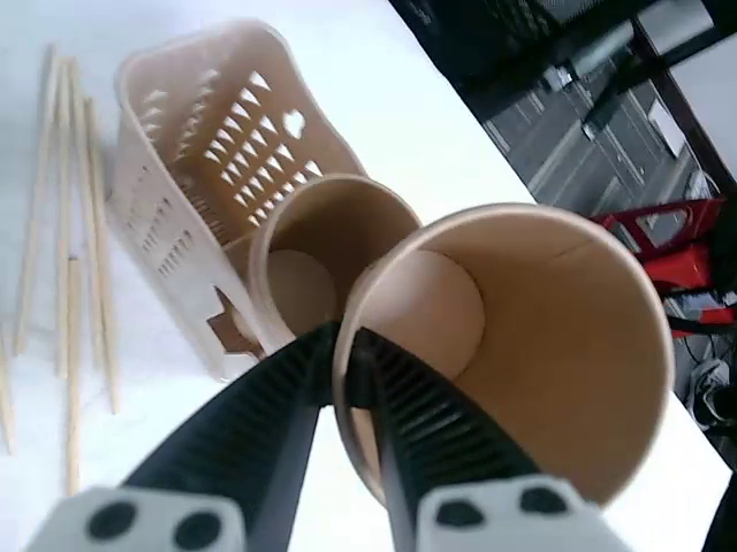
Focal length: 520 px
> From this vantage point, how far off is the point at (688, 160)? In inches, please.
78.2 in
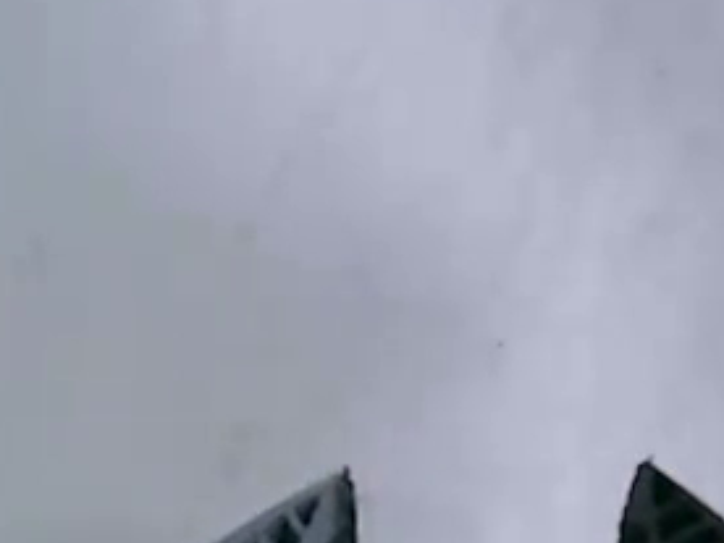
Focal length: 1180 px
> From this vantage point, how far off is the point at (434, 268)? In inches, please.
7.0 in
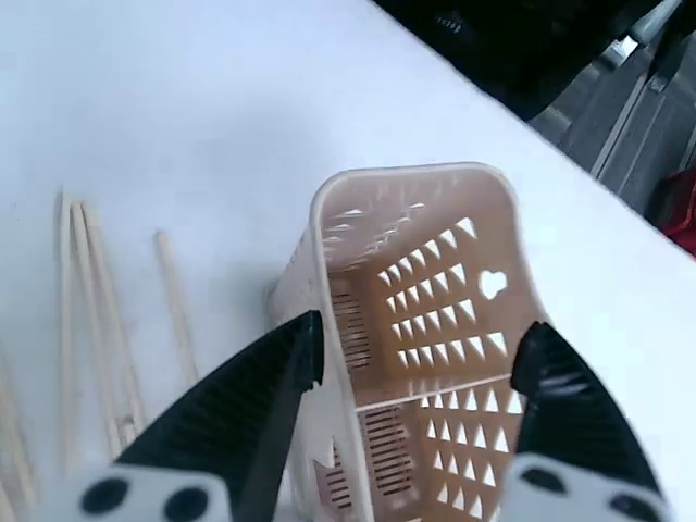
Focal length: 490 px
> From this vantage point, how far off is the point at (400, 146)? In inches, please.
14.2 in
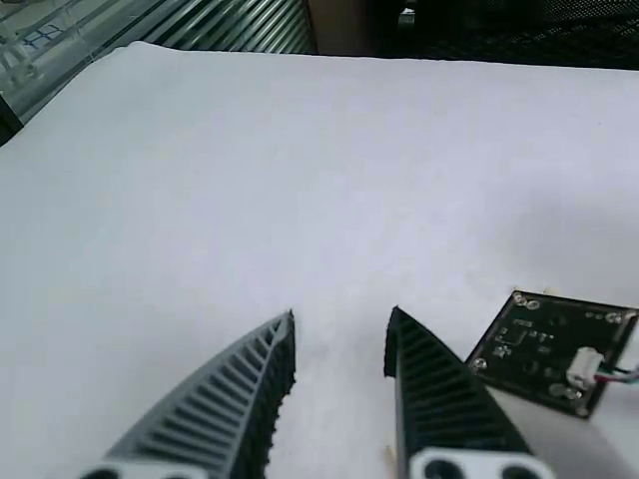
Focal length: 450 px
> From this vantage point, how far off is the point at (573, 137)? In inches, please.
13.6 in
